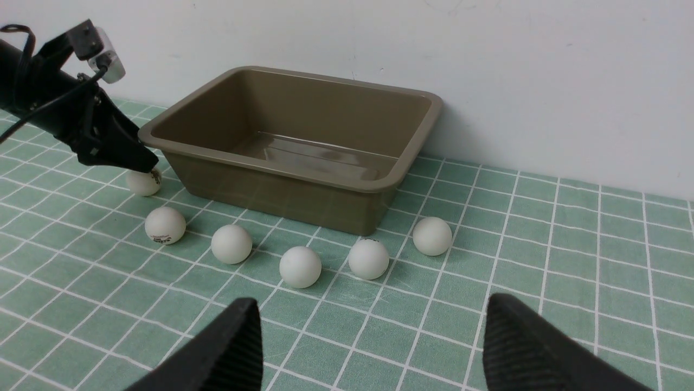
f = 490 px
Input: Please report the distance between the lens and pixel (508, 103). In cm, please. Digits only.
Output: 60.1
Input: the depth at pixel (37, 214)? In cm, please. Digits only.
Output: 59.0
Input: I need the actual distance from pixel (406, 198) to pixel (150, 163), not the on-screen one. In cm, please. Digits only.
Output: 29.5
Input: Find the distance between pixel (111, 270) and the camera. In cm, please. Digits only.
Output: 50.5
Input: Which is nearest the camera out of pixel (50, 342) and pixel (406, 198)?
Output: pixel (50, 342)
